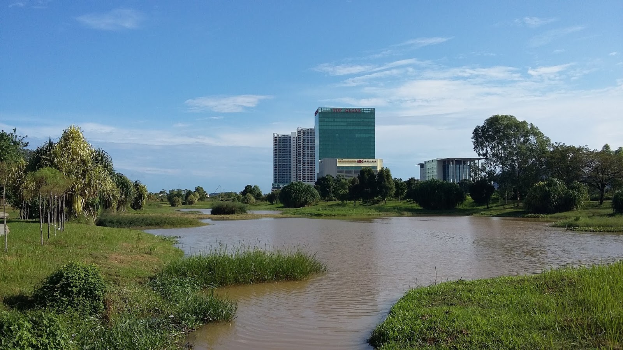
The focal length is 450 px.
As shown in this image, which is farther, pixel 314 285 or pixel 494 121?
pixel 494 121

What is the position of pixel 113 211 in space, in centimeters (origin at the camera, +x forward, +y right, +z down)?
(3378, -1479, 275)

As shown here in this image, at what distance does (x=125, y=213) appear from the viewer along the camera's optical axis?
37531 mm

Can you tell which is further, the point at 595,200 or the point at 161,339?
the point at 595,200

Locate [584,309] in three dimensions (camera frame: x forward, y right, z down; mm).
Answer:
(6484, 3911, 1929)

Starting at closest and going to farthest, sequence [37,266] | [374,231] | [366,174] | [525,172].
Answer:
[37,266]
[374,231]
[525,172]
[366,174]

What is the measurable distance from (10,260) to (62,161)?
9.08m

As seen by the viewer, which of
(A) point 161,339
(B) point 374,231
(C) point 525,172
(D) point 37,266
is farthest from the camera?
(C) point 525,172

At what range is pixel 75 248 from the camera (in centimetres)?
1177

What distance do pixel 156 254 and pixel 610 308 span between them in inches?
464

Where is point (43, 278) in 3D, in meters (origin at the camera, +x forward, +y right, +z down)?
(8.00, -4.74, 1.83)

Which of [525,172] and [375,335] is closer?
[375,335]

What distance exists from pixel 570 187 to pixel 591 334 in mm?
43010

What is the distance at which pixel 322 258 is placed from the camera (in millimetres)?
15719

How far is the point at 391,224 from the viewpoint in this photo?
35656 mm

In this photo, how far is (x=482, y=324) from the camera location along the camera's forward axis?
613cm

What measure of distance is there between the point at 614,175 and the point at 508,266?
40353 millimetres

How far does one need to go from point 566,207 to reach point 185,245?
120 ft

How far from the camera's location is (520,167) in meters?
54.9

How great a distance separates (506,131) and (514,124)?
4.67 feet

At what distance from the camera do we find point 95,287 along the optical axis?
7.14 metres

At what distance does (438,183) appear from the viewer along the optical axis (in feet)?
184

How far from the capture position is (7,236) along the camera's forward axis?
12.8 m
